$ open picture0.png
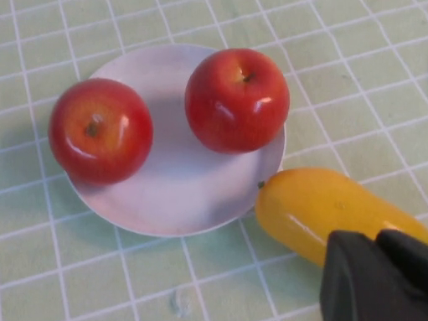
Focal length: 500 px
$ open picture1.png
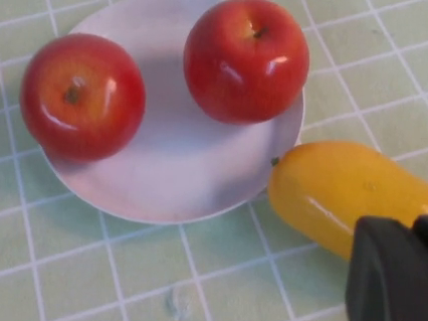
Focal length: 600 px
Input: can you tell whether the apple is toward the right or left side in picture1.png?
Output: left
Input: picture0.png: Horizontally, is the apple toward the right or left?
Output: left
